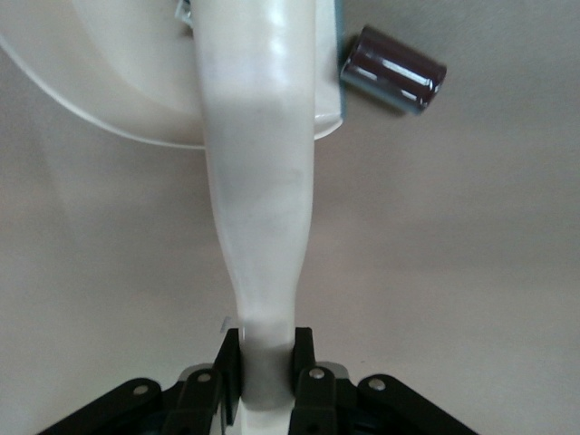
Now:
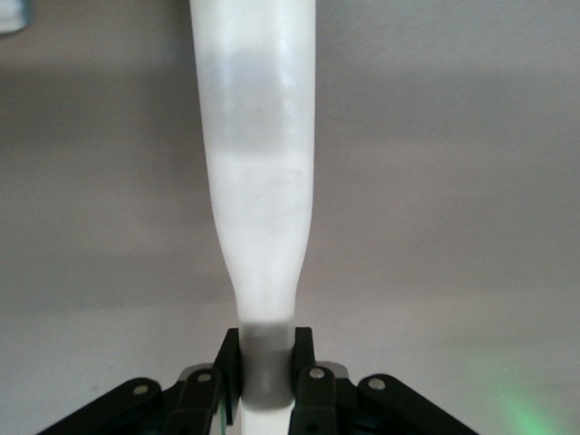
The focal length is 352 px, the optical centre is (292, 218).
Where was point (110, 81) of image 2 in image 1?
[393, 148]
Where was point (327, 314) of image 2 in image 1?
[556, 322]
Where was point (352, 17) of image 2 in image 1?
out of view
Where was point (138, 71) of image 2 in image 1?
[413, 139]
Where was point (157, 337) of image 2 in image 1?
[403, 338]
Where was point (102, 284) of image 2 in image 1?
[368, 295]
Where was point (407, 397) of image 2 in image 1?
on the gripper
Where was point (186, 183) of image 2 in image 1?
[440, 215]
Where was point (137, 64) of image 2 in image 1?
[413, 135]
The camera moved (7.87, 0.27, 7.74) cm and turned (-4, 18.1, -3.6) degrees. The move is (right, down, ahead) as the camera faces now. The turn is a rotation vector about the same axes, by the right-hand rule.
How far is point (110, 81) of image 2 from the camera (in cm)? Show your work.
Match in image 1: (393, 148)
Lens distortion: small
Corrected for the turn = (393, 148) rotated by (4, -18.1, 3.6) degrees = (285, 128)
Disparity in x = 285 − 110 = 175 px
Pixels from centre = 285 − 292 = -7 px
Depth = (focal length × move right − pixels from centre × move ahead) / disparity = (352 × 7.87 − (-7) × 7.74) / 175 = (2770.24 − (-54.18)) / 175 = 2824.42 / 175 = 16.1 cm
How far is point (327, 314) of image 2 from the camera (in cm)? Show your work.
Match in image 1: (556, 322)
Lens distortion: small
Corrected for the turn = (556, 322) rotated by (4, -18.1, 3.6) degrees = (404, 292)
Disparity in x = 404 − 327 = 77 px
Pixels from centre = 404 − 292 = 112 px
Depth = (focal length × move right − pixels from centre × move ahead) / disparity = (352 × 7.87 − 112 × 7.74) / 77 = (2770.24 − 866.88) / 77 = 1903.36 / 77 = 24.7 cm
